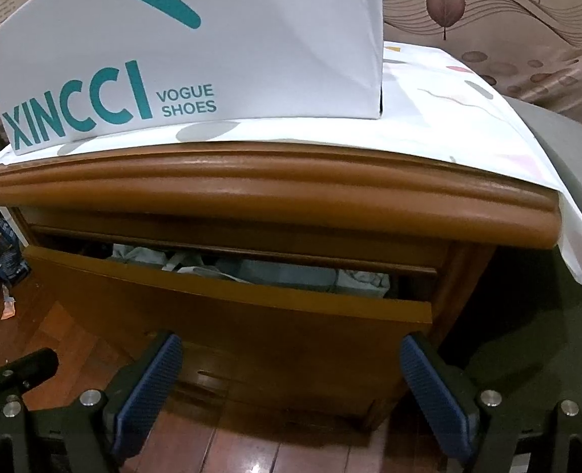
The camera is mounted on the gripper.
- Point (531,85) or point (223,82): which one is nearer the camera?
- Point (223,82)
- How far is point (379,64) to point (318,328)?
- About 16.2 cm
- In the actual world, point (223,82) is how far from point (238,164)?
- About 5.0 cm
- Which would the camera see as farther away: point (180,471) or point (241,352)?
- Point (180,471)
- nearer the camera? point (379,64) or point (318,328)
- Point (379,64)
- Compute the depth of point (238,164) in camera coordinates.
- About 12.6 cm
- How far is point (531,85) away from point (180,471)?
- About 84.4 cm
